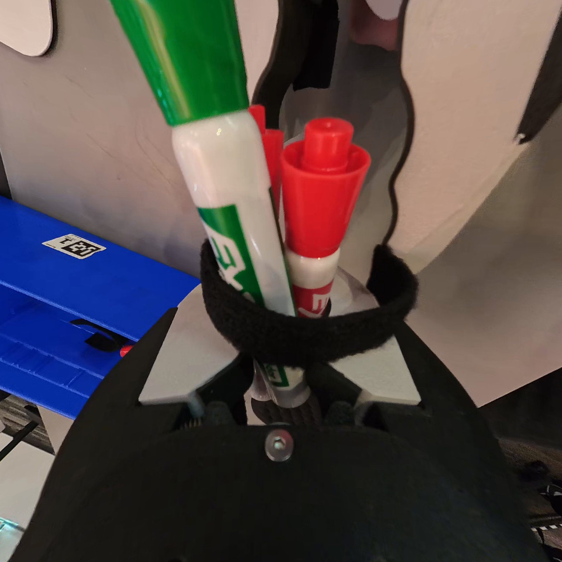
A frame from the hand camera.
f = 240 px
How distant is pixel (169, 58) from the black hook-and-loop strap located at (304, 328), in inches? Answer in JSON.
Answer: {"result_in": 2.1}
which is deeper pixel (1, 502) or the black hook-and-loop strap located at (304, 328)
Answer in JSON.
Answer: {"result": "pixel (1, 502)"}
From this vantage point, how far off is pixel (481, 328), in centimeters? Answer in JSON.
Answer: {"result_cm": 21.9}
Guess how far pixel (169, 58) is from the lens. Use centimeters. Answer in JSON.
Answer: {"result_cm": 3.3}
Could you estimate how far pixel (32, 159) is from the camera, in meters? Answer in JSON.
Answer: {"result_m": 0.230}
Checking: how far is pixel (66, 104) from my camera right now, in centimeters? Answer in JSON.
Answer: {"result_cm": 19.5}
